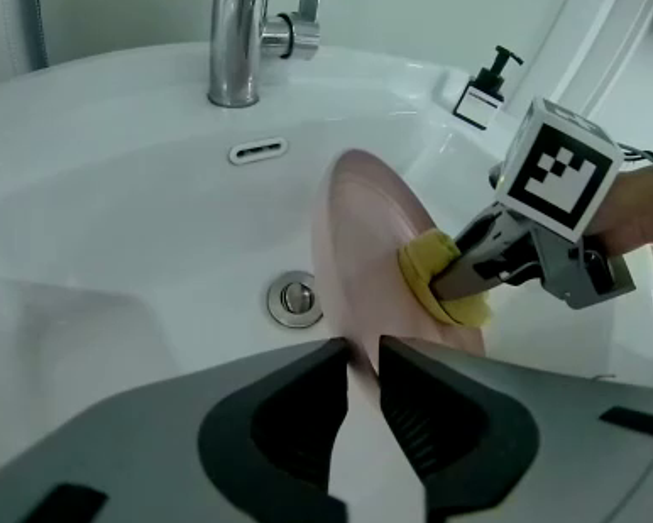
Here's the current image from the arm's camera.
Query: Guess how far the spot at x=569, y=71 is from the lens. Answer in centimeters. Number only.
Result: 64.4
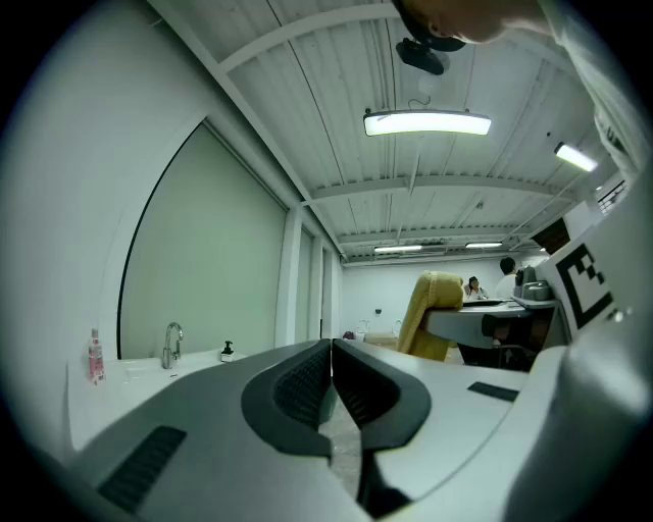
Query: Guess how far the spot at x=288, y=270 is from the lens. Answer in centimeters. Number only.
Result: 205.1
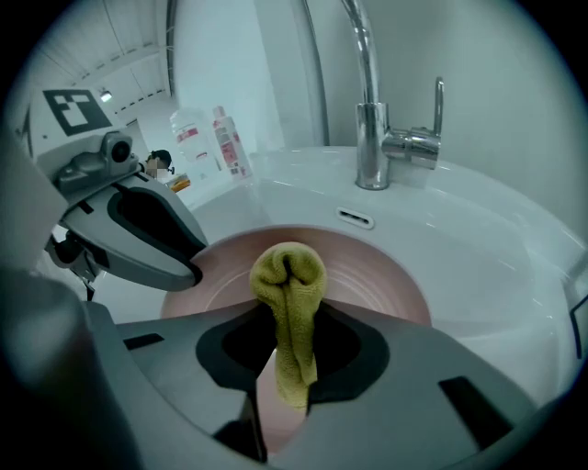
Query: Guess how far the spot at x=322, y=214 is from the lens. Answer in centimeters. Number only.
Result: 20.7
